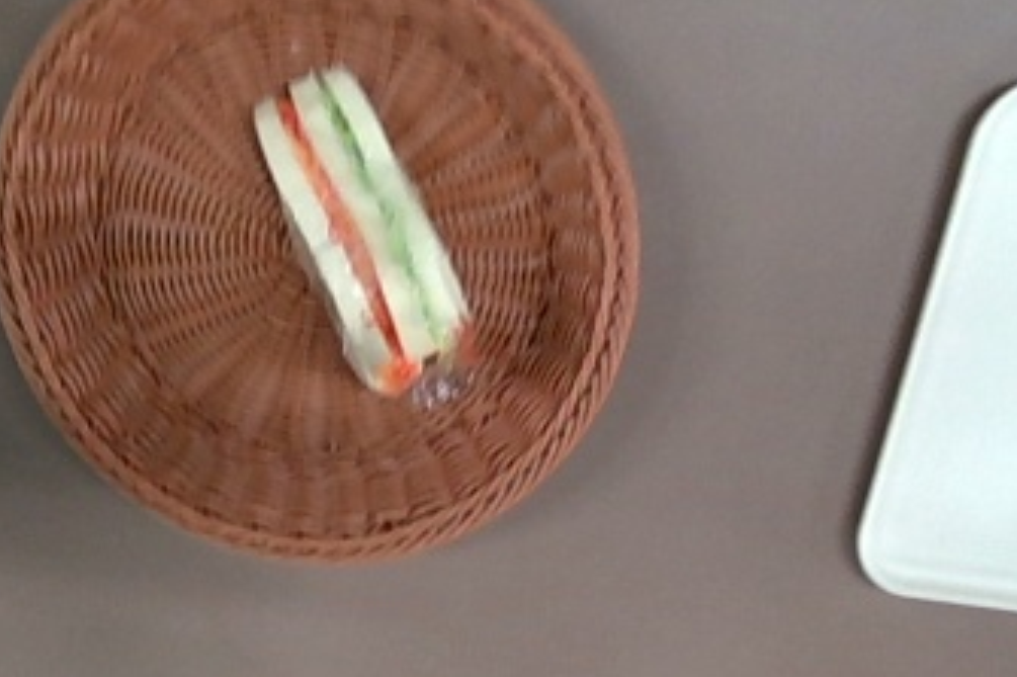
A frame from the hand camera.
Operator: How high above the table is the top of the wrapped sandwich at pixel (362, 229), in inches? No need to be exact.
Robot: 5 inches
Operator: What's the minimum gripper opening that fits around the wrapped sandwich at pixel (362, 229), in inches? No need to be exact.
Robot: 2 inches
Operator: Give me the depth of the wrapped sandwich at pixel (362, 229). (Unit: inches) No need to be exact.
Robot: 19 inches
